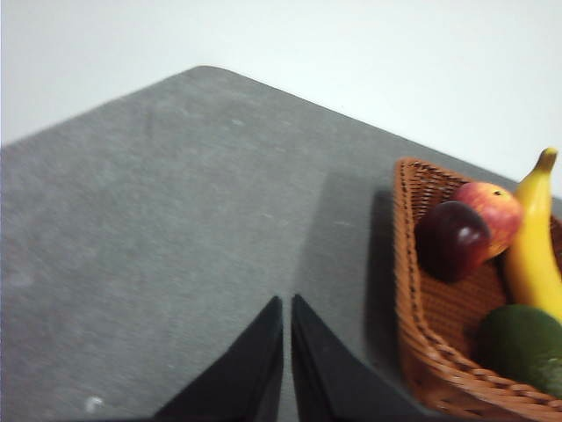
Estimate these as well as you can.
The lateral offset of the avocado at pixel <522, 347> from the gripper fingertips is 14.3 centimeters right.
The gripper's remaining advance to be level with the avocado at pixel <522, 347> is 9.6 centimeters.
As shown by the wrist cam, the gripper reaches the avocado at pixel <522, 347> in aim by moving down.
